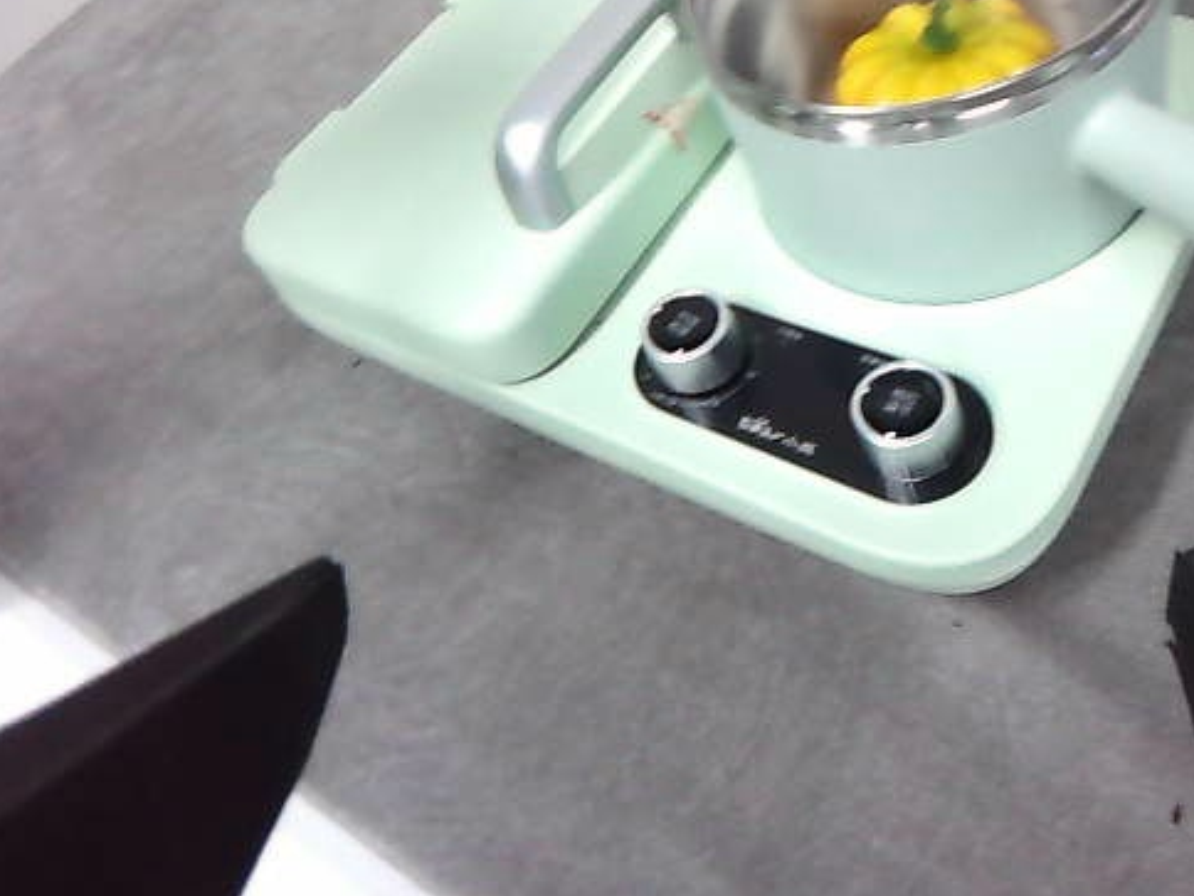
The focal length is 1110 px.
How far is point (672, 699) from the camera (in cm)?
38.2
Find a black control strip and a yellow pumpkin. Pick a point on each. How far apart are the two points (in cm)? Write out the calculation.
Black control strip: at (780, 408), depth ≈ 37.3 cm
Yellow pumpkin: at (946, 45), depth ≈ 38.7 cm
Gap across the image ≈ 13.8 cm
Depth gap = 38.7 - 37.3 = 1.4 cm
Straight-line distance = sqrt(gap across the image^2 + depth gap^2) = sqrt(13.8^2 + 1.4^2) = 13.9 cm
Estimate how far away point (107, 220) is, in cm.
65.4
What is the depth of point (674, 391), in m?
0.388
